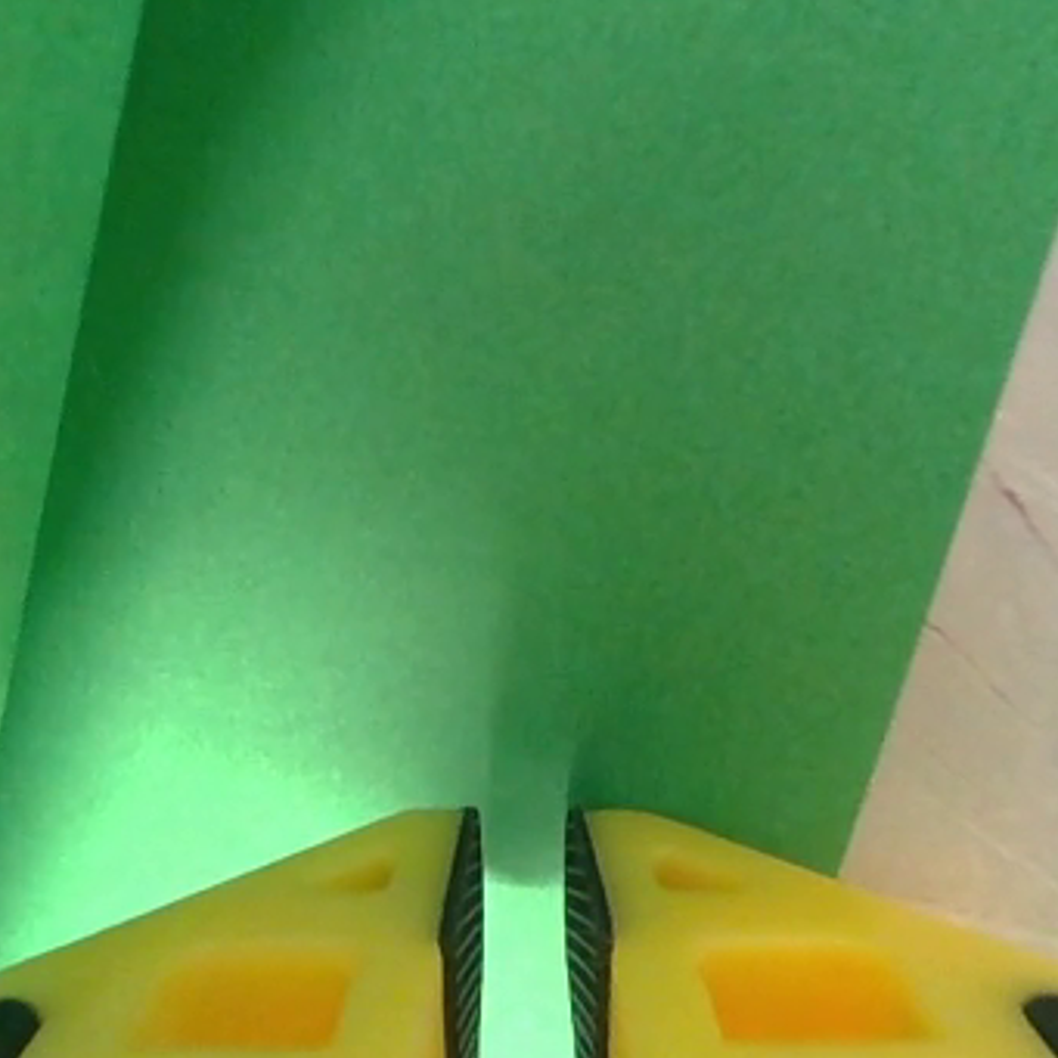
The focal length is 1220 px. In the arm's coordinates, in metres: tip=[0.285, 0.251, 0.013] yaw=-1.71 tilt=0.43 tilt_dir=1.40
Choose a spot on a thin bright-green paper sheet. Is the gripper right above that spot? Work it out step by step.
Thin bright-green paper sheet: at (625, 32)
Where the gripper would land: (523, 870)
Gap right in the image: about 0.006 m
Gap up in the image: about 0.061 m
Image right, in the arm's axes = (cos(yaw), sin(yaw)) = (cos(-1.71), sin(-1.71)) = (-0.139, -0.990)
Image up, in the arm's axes = (-sin(yaw), cos(yaw)) = (0.990, -0.139)
Move = gap right * image right + gap up * image up = 0.006 * (-0.139, -0.990) + 0.061 * (0.990, -0.139) = (0.060, -0.014) m
Target = tip + move = (0.285, 0.251) + (0.060, -0.014) = (0.345, 0.237) m
Length of the move = sqrt(0.060^2 + (-0.014)^2) = 0.062 m
Lined up (within 0.02 m)? 0.062 >= 0.02, so no
